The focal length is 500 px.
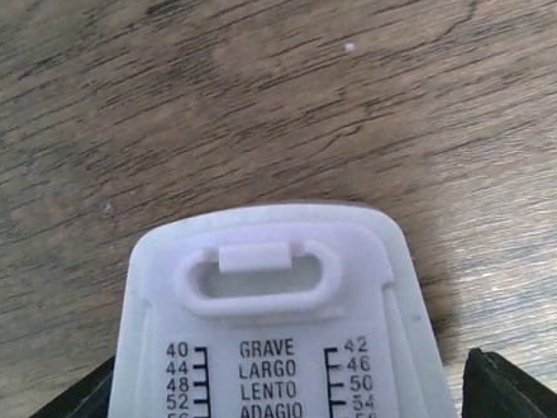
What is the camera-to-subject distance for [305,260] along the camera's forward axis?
0.078 metres

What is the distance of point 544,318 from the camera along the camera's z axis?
100 mm

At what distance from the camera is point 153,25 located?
3.47 inches

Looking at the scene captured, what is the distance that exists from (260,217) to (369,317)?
25mm

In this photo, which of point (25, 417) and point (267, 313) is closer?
point (267, 313)

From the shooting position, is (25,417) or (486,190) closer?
(486,190)

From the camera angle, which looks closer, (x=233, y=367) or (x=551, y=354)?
(x=233, y=367)

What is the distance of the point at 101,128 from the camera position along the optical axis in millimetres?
94

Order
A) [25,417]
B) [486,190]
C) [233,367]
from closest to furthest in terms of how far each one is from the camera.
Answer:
[233,367] < [486,190] < [25,417]

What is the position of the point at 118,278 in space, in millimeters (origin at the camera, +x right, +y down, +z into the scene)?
(-32, 14, 102)

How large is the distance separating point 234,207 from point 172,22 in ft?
0.115

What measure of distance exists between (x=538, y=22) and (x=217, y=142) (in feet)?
0.201

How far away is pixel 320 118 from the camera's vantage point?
0.298ft

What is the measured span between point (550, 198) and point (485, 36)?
1.32 inches

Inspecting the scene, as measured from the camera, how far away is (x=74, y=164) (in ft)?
0.315

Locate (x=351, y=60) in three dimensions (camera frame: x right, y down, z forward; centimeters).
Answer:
(1.3, -2.7, 8.8)

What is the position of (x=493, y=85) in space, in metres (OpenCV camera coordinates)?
(0.039, -0.022, 0.087)

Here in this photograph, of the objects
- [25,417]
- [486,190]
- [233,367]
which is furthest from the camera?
[25,417]

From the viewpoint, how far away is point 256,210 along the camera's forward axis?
86 mm

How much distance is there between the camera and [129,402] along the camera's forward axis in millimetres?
74

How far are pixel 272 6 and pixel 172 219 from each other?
0.044 m

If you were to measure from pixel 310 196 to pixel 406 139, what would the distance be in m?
0.021

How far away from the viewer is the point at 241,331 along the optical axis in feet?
0.243
